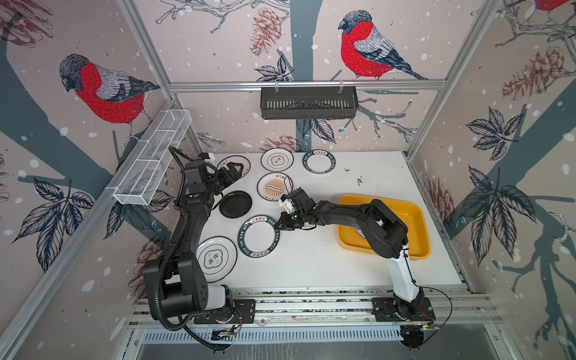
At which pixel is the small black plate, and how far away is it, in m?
(234, 205), 1.003 m
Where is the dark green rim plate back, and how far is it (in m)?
(318, 161), 1.189 m
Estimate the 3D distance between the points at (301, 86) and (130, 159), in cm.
71.1
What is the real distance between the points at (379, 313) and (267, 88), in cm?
94.8
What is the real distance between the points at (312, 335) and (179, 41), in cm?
113.4
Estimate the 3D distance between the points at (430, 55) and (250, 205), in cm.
97.7
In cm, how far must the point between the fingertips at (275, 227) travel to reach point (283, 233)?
4.6
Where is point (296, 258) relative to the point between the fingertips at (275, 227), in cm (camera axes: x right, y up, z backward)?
8.9, -10.6, 5.7
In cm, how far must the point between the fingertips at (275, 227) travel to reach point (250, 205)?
16.5
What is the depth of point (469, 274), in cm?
86.1
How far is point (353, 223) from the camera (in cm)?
58.8
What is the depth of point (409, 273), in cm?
60.5
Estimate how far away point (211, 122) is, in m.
1.121
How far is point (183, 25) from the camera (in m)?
0.786
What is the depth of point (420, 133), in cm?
114.5
